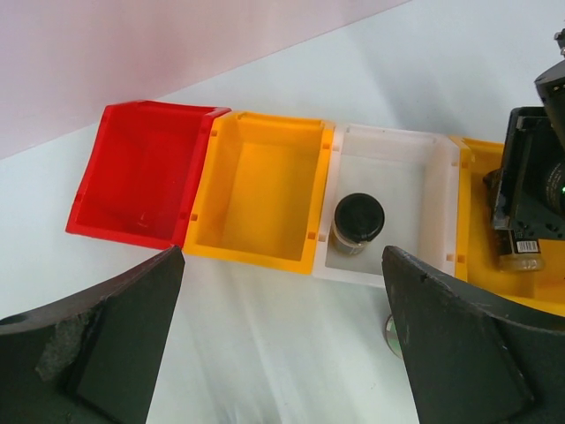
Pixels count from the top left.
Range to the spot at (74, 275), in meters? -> Around 0.40m.
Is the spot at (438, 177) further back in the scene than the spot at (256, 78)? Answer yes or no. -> No.
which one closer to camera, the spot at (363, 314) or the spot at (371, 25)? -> The spot at (363, 314).
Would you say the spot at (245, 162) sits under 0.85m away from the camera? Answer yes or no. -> Yes.
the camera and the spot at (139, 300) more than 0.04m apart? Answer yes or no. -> Yes.
